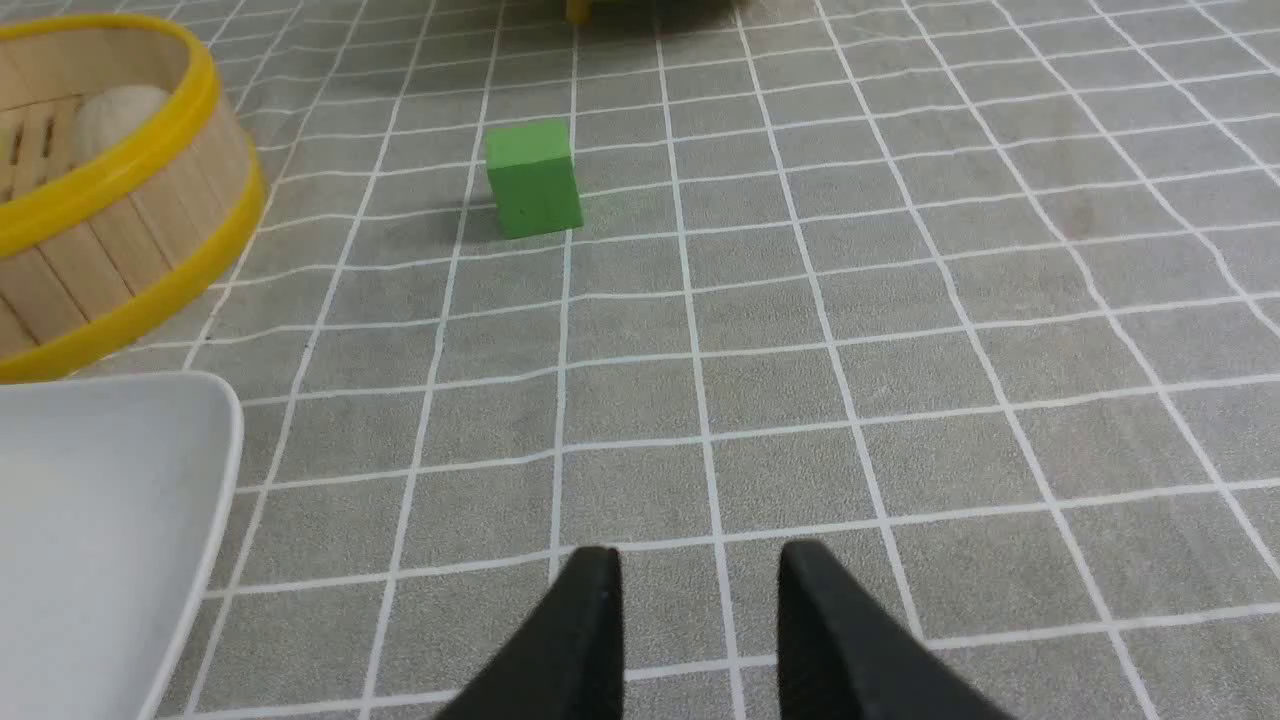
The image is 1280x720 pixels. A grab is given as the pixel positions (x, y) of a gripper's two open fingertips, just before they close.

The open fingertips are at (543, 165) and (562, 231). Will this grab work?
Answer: Yes

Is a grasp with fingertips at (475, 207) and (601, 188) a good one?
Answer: Yes

